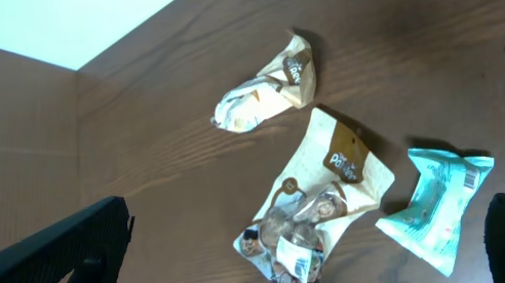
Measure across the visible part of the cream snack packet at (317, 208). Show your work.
Real span ≈ 11.6 cm
Opposite edges: (274, 182), (347, 226)
Span in the image = sqrt((347 - 274)^2 + (226 - 182)^2) = 85 px
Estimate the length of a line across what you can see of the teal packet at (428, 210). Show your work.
Real span ≈ 11.2 cm
Opposite edges: (412, 252), (451, 152)
Span in the image = sqrt((451 - 412)^2 + (252 - 152)^2) = 107 px
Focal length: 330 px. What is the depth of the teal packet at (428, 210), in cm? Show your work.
Distance = focal length * real span / span in the image = 330 * 11.2 / 107 = 34.5 cm
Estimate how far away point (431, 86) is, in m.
0.402
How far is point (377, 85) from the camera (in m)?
0.435
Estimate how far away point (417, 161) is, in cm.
36.3
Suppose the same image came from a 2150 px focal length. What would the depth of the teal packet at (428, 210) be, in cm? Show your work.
Distance = focal length * real span / span in the image = 2150 * 11.2 / 107 = 225.0 cm
